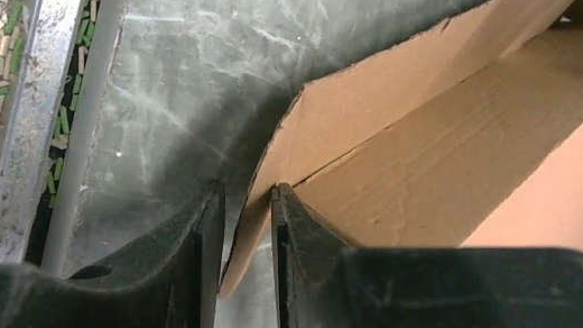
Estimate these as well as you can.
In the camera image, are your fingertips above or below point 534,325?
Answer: In the camera image, the fingertips are above point 534,325.
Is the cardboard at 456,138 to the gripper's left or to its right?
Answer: With respect to the fingers, the cardboard at 456,138 is located on the right.
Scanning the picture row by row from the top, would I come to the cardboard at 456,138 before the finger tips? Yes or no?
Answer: Yes.
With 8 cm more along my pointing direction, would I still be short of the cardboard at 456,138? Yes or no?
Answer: No
